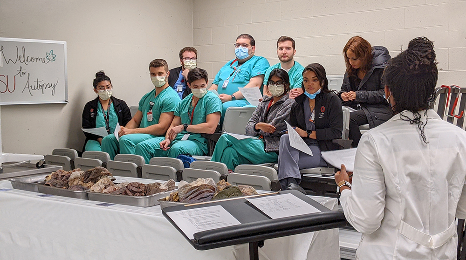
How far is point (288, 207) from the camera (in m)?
1.330
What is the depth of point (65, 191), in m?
1.817
